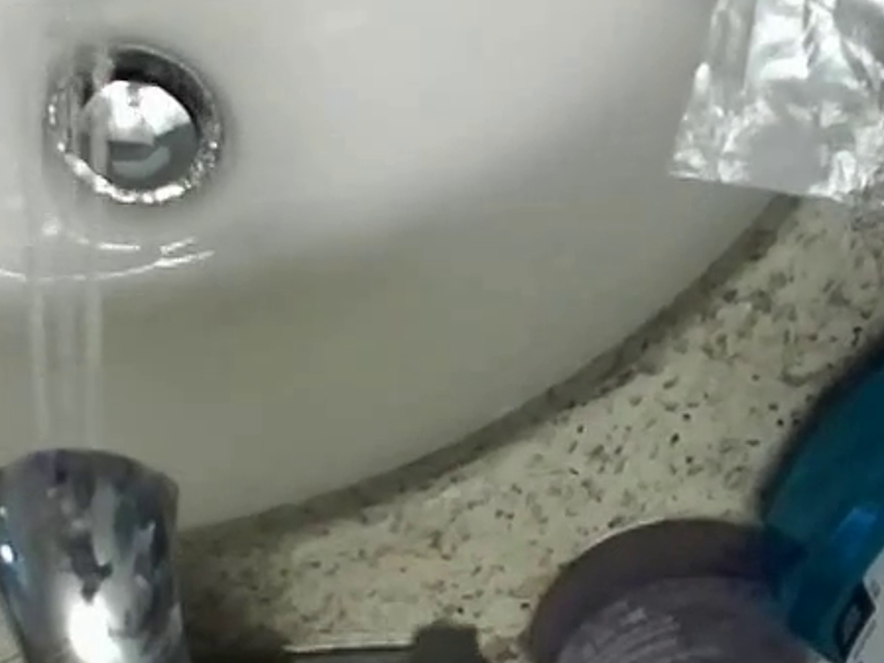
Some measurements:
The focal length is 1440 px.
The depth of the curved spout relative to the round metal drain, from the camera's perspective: closer.
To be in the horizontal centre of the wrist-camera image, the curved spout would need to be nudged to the right.
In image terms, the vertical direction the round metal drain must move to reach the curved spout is down.
